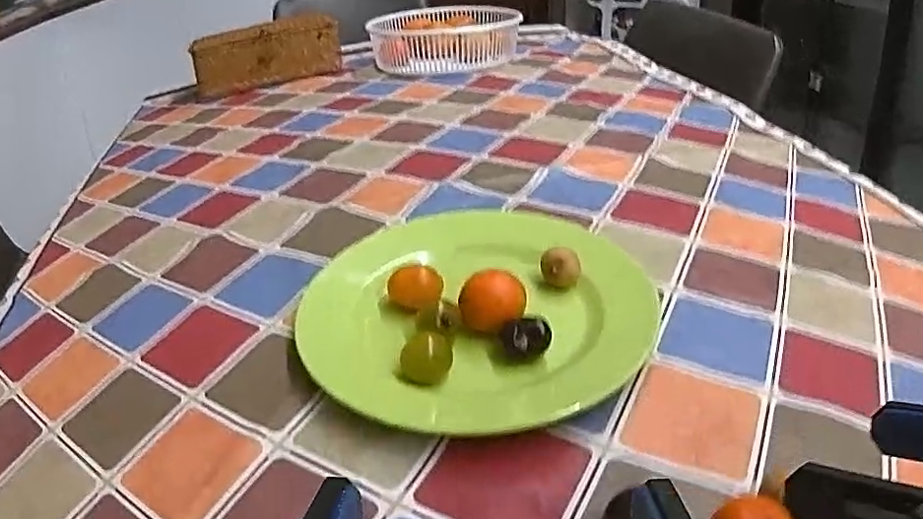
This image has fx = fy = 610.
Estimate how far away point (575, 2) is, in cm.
213.2
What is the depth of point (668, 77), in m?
0.83
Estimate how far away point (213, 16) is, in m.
1.57
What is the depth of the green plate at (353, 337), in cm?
35.3
